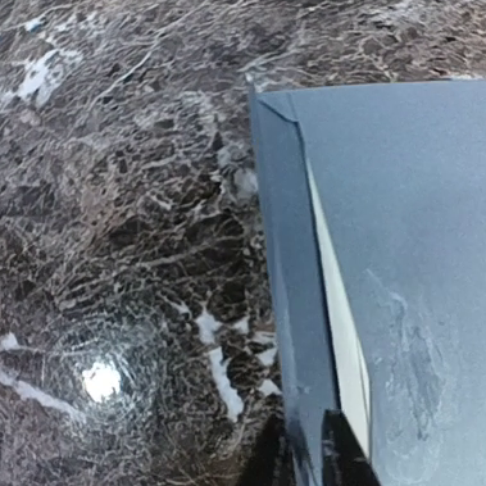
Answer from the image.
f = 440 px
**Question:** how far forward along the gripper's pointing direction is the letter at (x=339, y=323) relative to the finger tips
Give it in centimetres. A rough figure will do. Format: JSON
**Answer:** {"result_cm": 5}

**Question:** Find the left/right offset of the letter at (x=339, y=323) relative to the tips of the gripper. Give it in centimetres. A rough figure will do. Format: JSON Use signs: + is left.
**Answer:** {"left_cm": -1}

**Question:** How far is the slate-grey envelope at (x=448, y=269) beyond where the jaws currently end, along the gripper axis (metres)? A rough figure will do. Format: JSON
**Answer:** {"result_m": 0.07}

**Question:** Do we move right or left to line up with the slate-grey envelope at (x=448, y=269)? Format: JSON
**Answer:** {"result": "right"}

